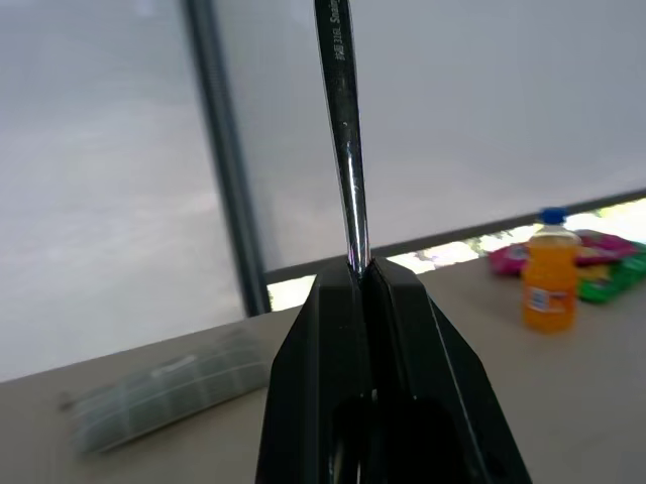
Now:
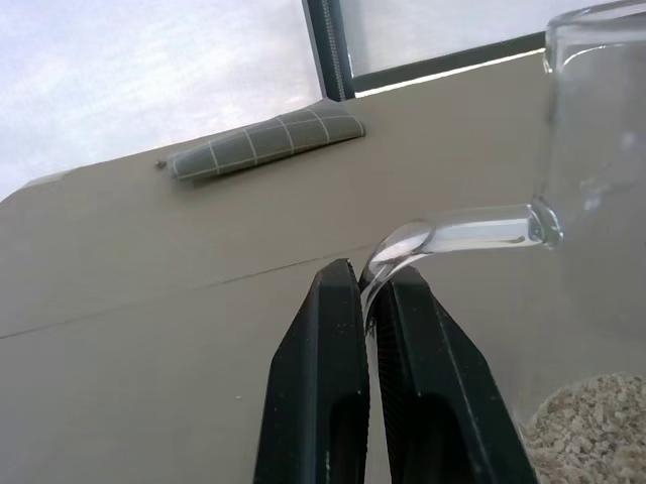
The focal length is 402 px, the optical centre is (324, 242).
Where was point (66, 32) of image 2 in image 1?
out of view
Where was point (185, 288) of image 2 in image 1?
out of view
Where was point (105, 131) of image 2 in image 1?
[3, 326]
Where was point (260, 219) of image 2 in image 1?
out of view
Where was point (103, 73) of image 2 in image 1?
[9, 270]
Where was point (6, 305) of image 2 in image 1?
out of view
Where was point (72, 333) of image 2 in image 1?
out of view
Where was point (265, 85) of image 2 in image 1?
[181, 276]
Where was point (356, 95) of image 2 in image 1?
[268, 284]
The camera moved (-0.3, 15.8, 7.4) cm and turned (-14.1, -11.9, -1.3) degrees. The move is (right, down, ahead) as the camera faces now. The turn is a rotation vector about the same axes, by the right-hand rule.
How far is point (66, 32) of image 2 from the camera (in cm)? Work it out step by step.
In image 1: out of view, so can't triangulate
Depth ≈ 65.3 cm
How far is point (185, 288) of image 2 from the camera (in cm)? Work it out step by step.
In image 1: out of view, so can't triangulate
Depth ≈ 25.2 cm
